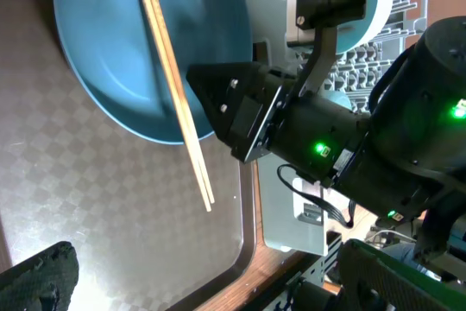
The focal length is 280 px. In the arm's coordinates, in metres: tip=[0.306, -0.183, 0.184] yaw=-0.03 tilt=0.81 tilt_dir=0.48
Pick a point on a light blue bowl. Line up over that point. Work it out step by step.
Light blue bowl: at (106, 39)
Where the gripper would land: (52, 178)
Offset right in the image ≈ 0.047 m
Offset up in the image ≈ 0.122 m
Image right, in the arm's axes = (cos(yaw), sin(yaw)) = (cos(-0.03), sin(-0.03)) = (1.000, -0.030)
Image up, in the arm's axes = (-sin(yaw), cos(yaw)) = (0.030, 1.000)
Move = offset right · image right + offset up · image up = 0.047 · (1.000, -0.030) + 0.122 · (0.030, 1.000) = (0.051, 0.121) m
Target = tip + move = (0.306, -0.183) + (0.051, 0.121) = (0.357, -0.062) m
Distance to move = √(0.051² + 0.121²) = 0.131 m
Lined up before the move (within 0.02 m)? 0.131 ≥ 0.02, so no
